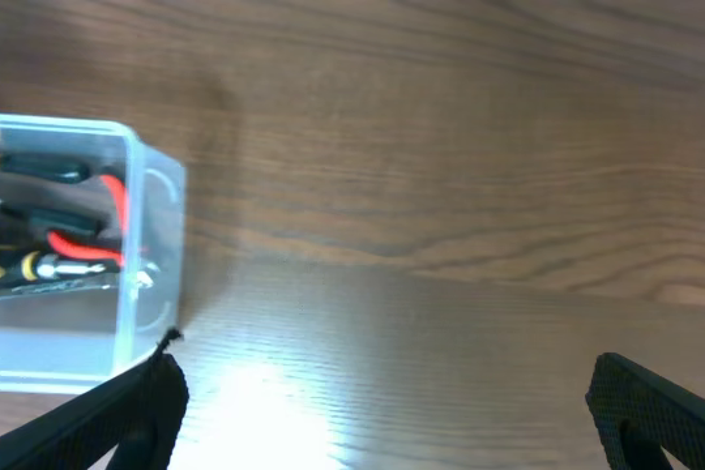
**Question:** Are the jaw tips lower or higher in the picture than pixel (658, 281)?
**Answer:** Lower

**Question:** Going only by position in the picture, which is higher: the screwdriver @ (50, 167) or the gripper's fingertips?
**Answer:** The screwdriver @ (50, 167)

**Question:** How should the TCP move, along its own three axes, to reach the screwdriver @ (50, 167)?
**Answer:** 29.1 cm left, then 2.8 cm down, then 27.9 cm forward

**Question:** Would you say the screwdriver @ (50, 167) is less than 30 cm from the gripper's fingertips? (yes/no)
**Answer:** No

